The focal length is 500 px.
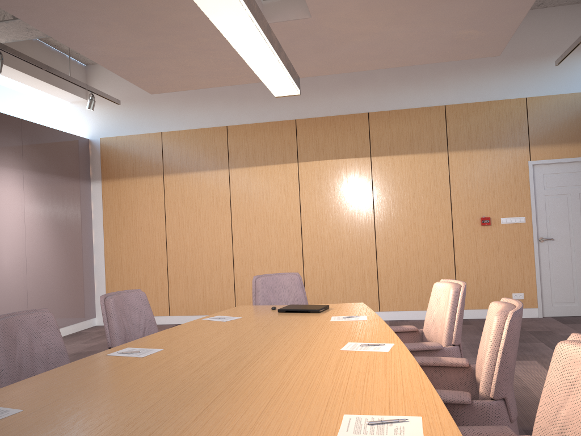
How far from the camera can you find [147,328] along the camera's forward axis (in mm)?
3808

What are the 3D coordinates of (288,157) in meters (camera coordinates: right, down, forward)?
(-0.03, -0.91, 7.60)

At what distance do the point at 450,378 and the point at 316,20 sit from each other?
9.96 feet

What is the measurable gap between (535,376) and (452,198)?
10.8 ft

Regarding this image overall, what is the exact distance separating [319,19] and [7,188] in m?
4.61

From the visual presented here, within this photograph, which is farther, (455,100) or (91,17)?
(455,100)

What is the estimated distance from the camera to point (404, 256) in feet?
23.8

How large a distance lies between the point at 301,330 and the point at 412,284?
182 inches

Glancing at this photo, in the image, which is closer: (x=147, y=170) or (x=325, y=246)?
(x=325, y=246)

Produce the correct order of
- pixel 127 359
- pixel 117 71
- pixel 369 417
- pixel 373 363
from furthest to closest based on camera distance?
pixel 117 71, pixel 127 359, pixel 373 363, pixel 369 417

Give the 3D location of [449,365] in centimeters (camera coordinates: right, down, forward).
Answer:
(82, 76, 258)

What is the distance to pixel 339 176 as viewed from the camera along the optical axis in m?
7.45

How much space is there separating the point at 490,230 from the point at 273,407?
6.11 m

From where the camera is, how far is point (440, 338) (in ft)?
10.6

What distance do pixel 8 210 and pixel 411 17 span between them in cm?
533

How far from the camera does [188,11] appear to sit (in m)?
3.93

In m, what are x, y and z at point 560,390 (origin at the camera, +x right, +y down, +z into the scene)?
(0.83, 0.53, 1.54)

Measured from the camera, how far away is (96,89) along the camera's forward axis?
6222mm

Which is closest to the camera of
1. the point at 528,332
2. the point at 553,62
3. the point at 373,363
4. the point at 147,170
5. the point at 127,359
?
the point at 373,363

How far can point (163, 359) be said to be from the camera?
94.5 inches

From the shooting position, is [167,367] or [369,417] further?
[167,367]

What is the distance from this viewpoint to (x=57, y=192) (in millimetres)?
7380

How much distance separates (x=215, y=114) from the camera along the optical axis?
785cm
